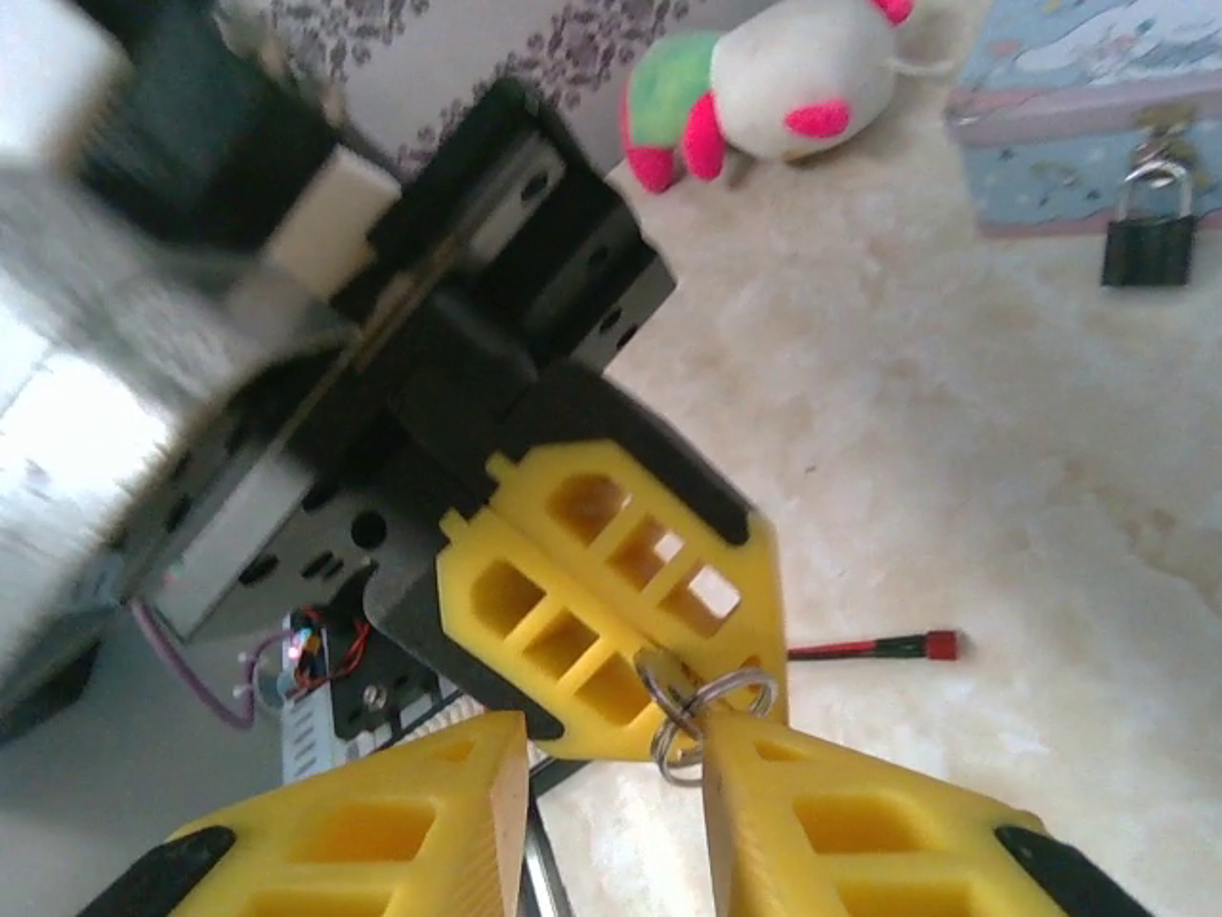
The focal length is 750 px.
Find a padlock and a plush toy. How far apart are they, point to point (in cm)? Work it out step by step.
Padlock: pixel (1148, 253), depth ≈ 31.6 cm
Plush toy: pixel (783, 86), depth ≈ 44.3 cm
Difference across the image ≈ 18.4 cm
Depth difference = 44.3 - 31.6 = 12.7 cm
Straight-line distance = sqrt(difference across the image^2 + depth difference^2) = sqrt(18.4^2 + 12.7^2) = 22.4 cm
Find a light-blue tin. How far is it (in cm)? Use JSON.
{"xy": [1075, 86], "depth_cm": 31.3}
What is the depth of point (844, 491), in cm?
35.3
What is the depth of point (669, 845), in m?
0.30
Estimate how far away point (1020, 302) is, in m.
0.36
